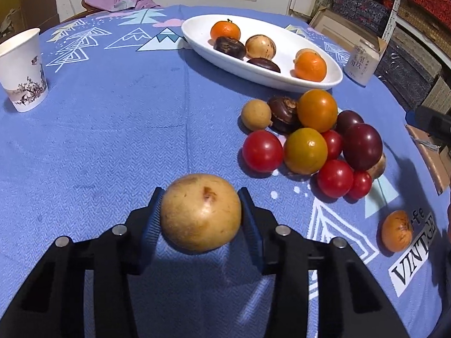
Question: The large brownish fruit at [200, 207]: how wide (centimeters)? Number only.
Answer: 4

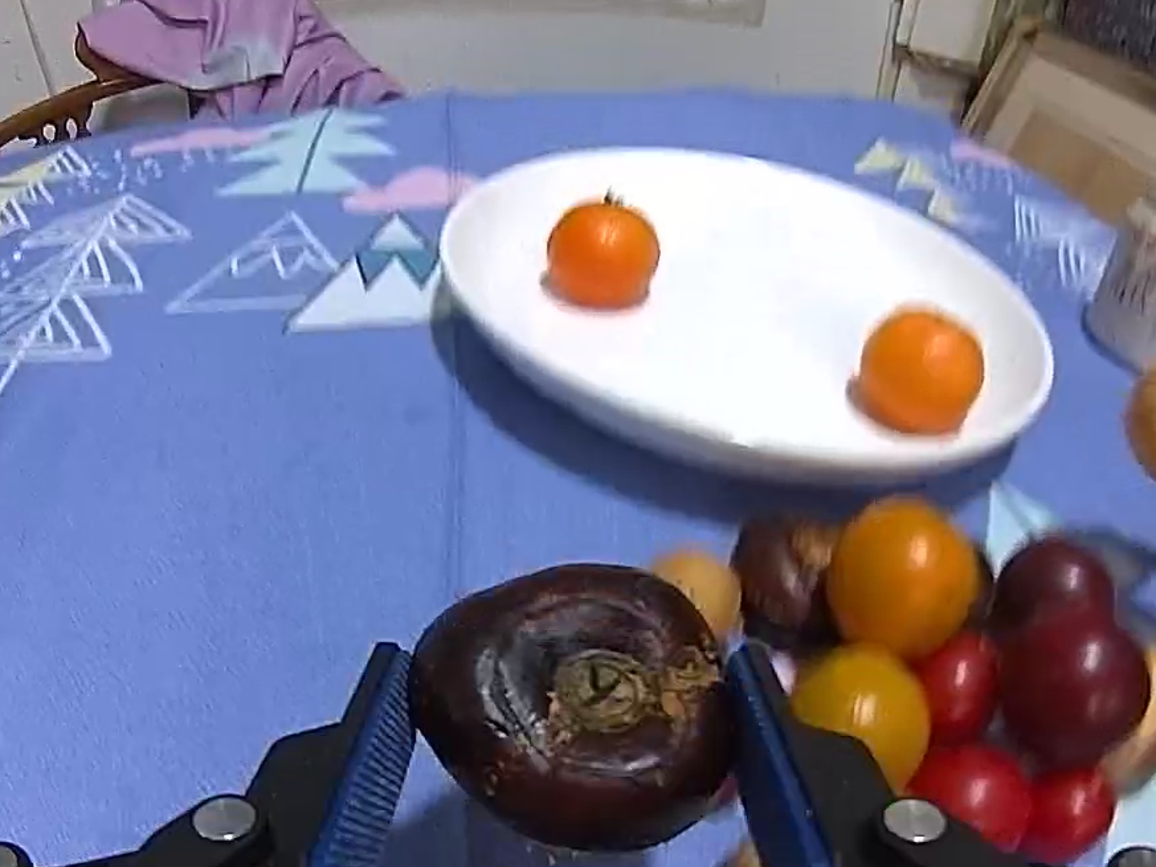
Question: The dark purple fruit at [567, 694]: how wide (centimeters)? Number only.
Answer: 4

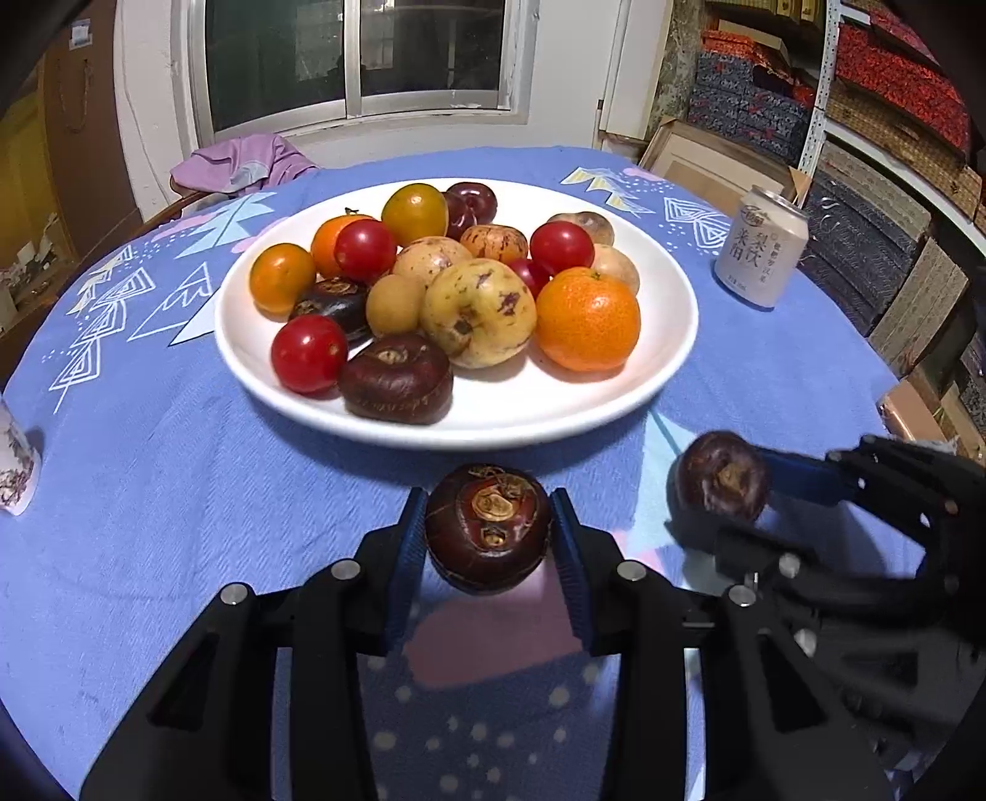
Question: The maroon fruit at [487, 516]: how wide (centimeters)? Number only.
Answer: 4

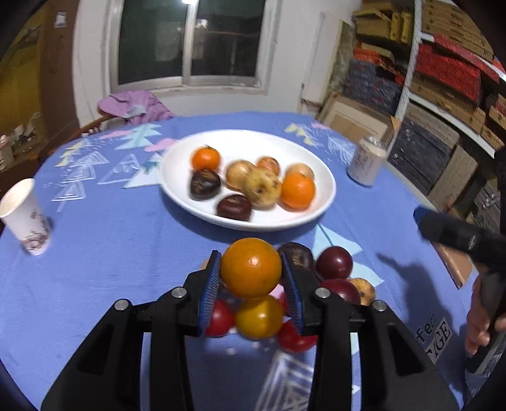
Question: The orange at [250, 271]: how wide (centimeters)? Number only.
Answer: 3

